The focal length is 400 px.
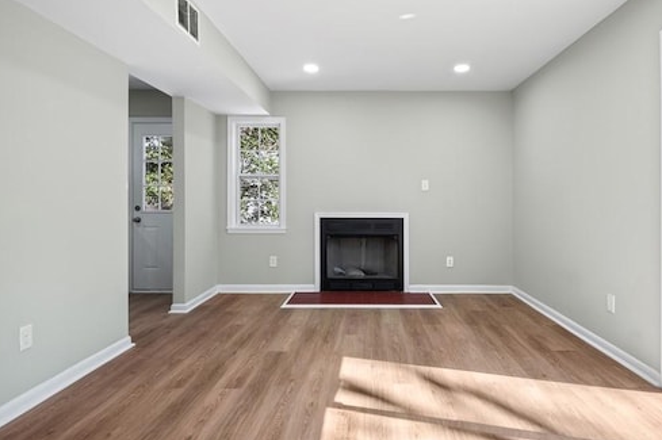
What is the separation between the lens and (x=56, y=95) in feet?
7.96

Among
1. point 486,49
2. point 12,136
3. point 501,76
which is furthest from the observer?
point 501,76

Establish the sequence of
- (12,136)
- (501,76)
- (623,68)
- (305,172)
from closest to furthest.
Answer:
(12,136) → (623,68) → (501,76) → (305,172)

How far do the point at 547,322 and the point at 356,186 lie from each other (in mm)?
2511

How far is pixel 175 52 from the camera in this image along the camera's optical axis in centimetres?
284

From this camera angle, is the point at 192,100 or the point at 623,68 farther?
the point at 192,100

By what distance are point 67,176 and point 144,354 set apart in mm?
1353

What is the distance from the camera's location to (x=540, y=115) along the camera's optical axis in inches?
155

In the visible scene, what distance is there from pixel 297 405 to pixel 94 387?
1.24 m

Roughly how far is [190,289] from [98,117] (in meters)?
2.03

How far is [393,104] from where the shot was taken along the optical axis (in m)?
4.85

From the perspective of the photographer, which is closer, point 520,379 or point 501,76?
point 520,379

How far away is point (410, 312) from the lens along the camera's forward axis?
405 centimetres

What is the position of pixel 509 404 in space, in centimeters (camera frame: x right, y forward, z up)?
(96, 212, -98)

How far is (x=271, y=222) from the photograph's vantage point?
16.5 ft

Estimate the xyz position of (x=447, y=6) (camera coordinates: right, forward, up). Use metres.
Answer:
(0.79, 2.66, 1.45)

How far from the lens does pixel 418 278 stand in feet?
16.0

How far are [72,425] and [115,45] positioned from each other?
2252mm

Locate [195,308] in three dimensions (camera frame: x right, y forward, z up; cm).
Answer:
(-139, 431, -91)

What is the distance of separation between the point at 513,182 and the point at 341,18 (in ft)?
9.79

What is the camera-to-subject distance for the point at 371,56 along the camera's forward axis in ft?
11.9

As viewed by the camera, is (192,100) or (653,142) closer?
(653,142)

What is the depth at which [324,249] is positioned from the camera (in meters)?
4.94
